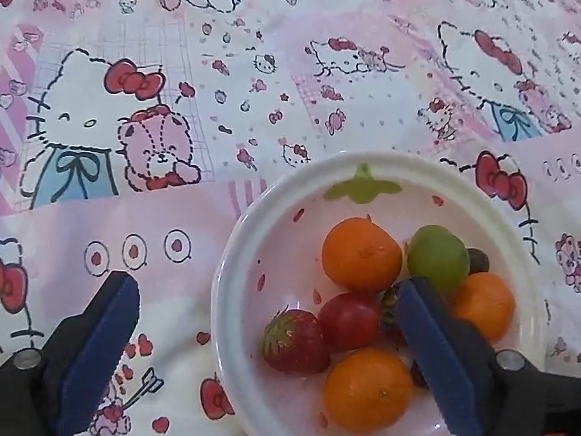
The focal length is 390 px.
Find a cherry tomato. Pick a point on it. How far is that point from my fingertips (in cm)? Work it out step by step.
Where the fingertips would meet: pixel (266, 277), depth ≈ 13.1 cm
Cherry tomato: pixel (350, 319), depth ≈ 18.0 cm
Forward = object depth − fingertip depth = 18.0 − 13.1 = 4.9 cm
Right of the fingertips ≈ 4.0 cm
Down from the fingertips ≈ 3.6 cm
Distance = √(forward² + right² + down²) = √(4.9² + 4.0² + 3.6²) = 7.3 cm
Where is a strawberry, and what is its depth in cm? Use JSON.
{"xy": [295, 342], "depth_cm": 17.2}
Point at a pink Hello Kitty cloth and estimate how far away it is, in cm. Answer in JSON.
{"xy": [201, 52], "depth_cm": 28.0}
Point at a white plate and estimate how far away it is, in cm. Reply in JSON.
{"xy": [243, 251], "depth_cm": 19.8}
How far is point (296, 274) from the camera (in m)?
0.213
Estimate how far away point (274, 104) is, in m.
0.261
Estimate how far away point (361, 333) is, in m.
0.177
